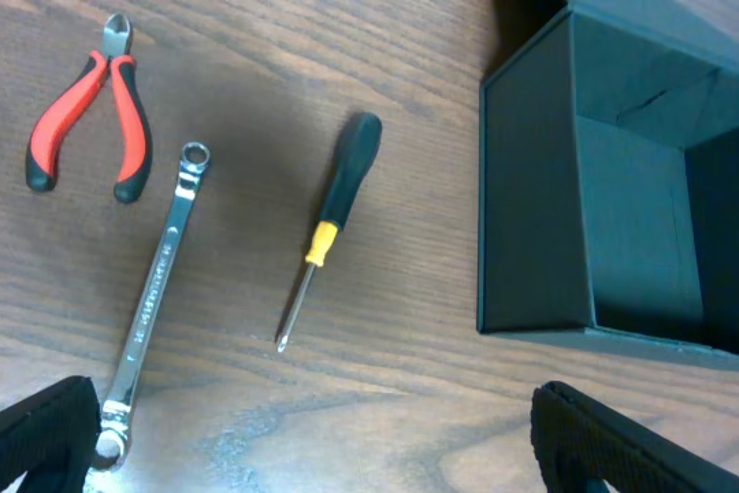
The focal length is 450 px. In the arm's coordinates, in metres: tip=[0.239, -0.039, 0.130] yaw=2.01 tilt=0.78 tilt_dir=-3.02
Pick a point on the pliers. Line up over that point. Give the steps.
Pliers: pixel (71, 103)
Where the gripper would land: (230, 384)
Error right in the image ≈ -0.091 m
Error up in the image ≈ 0.136 m
Image right, in the arm's axes = (cos(yaw), sin(yaw)) = (cos(2.01), sin(2.01)) = (-0.425, 0.905)
Image up, in the arm's axes = (-sin(yaw), cos(yaw)) = (-0.905, -0.425)
Move = error right × image right + error up × image up = -0.091 × (-0.425, 0.905) + 0.136 × (-0.905, -0.425) = (-0.084, -0.140) m
Goal = tip + move = (0.239, -0.039) + (-0.084, -0.140) = (0.155, -0.179) m
Length of the move = √((-0.084)² + (-0.140)²) = 0.163 m
Already lined up (within 0.02 m)? 0.163 ≥ 0.02, so no
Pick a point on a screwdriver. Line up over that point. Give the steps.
Screwdriver: pixel (360, 136)
Where the gripper would land: (230, 384)
Error right in the image ≈ 0.065 m
Error up in the image ≈ 0.140 m
Image right, in the arm's axes = (cos(yaw), sin(yaw)) = (cos(2.01), sin(2.01)) = (-0.425, 0.905)
Image up, in the arm's axes = (-sin(yaw), cos(yaw)) = (-0.905, -0.425)
Move = error right × image right + error up × image up = 0.065 × (-0.425, 0.905) + 0.140 × (-0.905, -0.425) = (-0.154, -0.001) m
Goal = tip + move = (0.239, -0.039) + (-0.154, -0.001) = (0.085, -0.040) m
Length of the move = √((-0.154)² + (-0.001)²) = 0.154 m
Already lined up (within 0.02 m)? 0.154 ≥ 0.02, so no
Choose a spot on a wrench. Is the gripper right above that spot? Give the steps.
Wrench: pixel (114, 440)
Where the gripper would land: (230, 384)
Error right in the image ≈ -0.052 m
Error up in the image ≈ -0.025 m
Image right, in the arm's axes = (cos(yaw), sin(yaw)) = (cos(2.01), sin(2.01)) = (-0.425, 0.905)
Image up, in the arm's axes = (-sin(yaw), cos(yaw)) = (-0.905, -0.425)
Move = error right × image right + error up × image up = -0.052 × (-0.425, 0.905) + (-0.025) × (-0.905, -0.425) = (0.045, -0.036) m
Goal = tip + move = (0.239, -0.039) + (0.045, -0.036) = (0.284, -0.075) m
Length of the move = √(0.045² + (-0.036)²) = 0.058 m
Lined up (within 0.02 m)? 0.058 ≥ 0.02, so no
